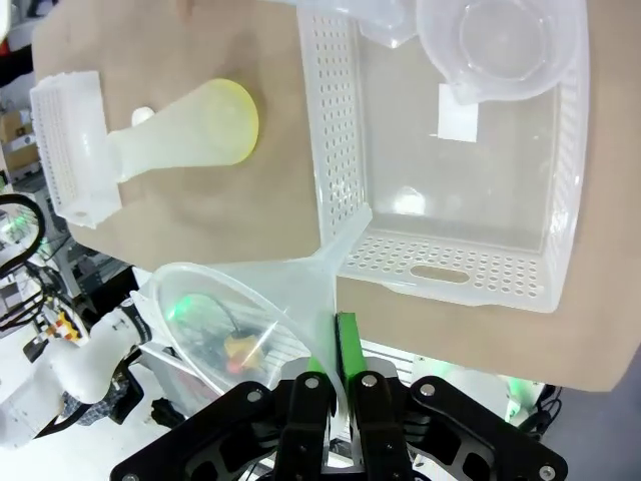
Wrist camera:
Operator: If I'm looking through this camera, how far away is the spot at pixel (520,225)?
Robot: 31.2 cm
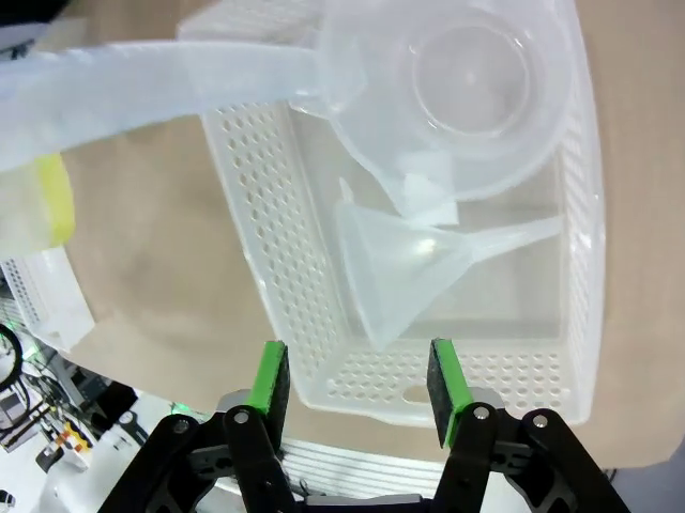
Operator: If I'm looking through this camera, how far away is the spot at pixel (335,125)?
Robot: 27.1 cm
